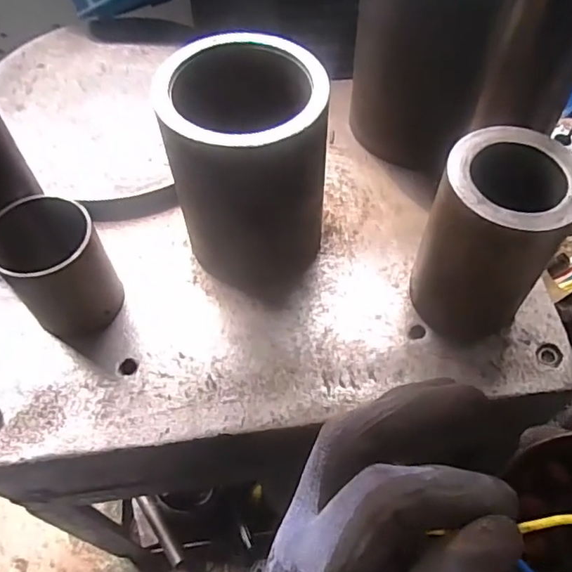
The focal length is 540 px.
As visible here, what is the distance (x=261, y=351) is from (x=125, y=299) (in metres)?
0.120

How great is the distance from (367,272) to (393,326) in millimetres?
56

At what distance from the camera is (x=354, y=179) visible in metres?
0.517

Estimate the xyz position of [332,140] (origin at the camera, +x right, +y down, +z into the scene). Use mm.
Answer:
(47, -144, 545)

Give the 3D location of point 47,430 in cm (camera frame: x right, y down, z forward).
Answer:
(-17.0, 10.3, 39.2)

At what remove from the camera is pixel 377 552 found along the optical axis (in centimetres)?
17.9

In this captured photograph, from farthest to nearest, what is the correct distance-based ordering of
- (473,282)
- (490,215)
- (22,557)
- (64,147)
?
1. (22,557)
2. (64,147)
3. (473,282)
4. (490,215)

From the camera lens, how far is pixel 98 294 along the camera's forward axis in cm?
41.5

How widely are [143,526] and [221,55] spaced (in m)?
0.602

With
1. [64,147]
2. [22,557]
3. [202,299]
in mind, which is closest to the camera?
[202,299]

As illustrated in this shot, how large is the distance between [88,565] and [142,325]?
0.478 metres

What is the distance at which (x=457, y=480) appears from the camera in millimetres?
185

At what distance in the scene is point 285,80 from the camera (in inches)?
15.91

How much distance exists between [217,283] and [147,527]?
0.435 m

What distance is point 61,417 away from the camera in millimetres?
396

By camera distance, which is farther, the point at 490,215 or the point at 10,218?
the point at 10,218

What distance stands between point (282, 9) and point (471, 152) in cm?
43.0

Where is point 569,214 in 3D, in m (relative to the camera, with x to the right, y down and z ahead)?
(0.169, -0.042, 0.316)

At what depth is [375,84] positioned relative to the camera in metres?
0.487

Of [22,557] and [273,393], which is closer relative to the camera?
[273,393]

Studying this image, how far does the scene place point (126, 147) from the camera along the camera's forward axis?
51.6 cm

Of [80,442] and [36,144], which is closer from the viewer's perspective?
[80,442]

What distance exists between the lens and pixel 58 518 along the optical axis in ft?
1.648
